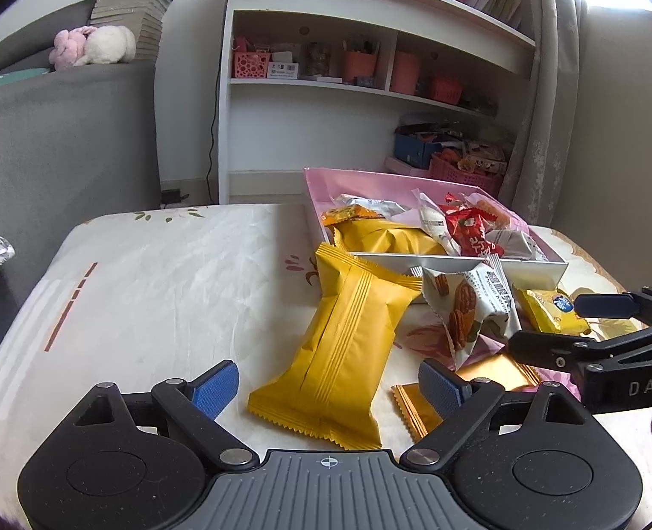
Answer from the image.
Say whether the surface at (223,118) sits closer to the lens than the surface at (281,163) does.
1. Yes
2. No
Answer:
1
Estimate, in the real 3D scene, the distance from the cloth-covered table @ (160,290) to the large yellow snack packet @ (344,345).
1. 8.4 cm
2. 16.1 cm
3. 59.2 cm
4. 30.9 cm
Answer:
2
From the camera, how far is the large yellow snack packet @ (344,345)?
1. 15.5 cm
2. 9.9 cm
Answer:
1
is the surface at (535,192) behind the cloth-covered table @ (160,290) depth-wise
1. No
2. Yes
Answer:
2
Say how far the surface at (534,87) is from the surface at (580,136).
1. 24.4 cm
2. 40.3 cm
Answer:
1
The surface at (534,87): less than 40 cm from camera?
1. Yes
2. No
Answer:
2
